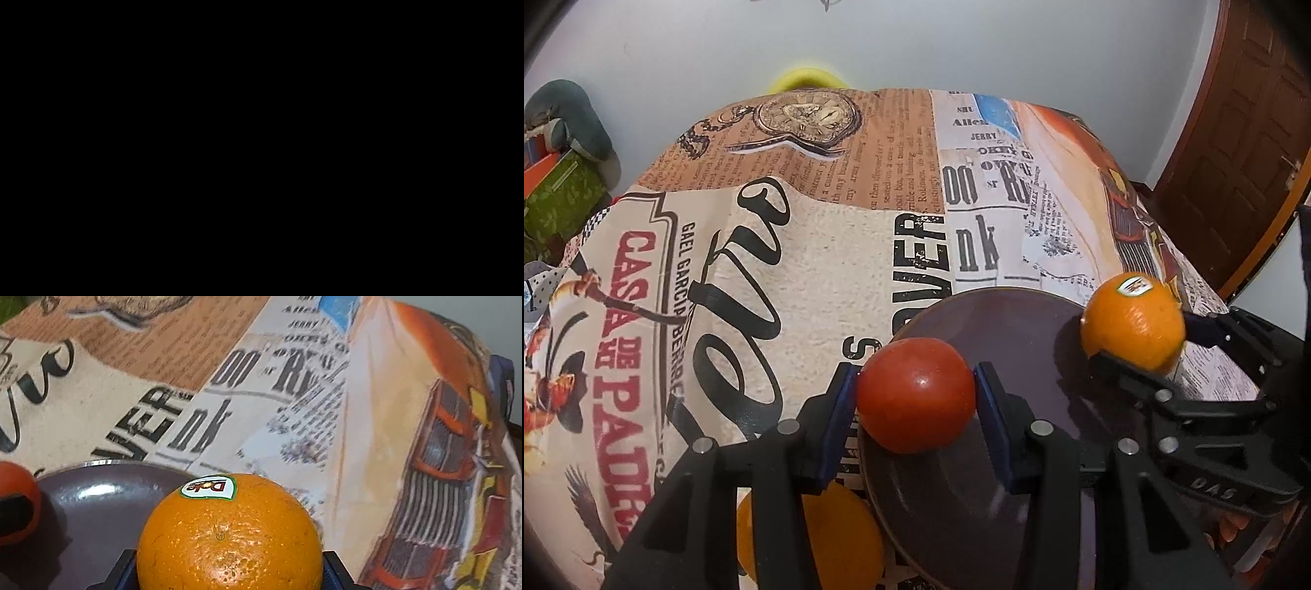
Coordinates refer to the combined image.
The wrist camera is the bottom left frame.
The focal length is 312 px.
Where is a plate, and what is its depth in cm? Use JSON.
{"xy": [96, 494], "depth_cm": 17.8}
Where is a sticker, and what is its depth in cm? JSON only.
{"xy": [208, 488], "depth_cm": 10.2}
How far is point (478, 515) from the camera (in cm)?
16.7
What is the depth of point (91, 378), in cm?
26.5
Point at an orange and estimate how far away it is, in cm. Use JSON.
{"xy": [231, 564], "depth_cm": 8.5}
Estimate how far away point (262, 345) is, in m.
0.281
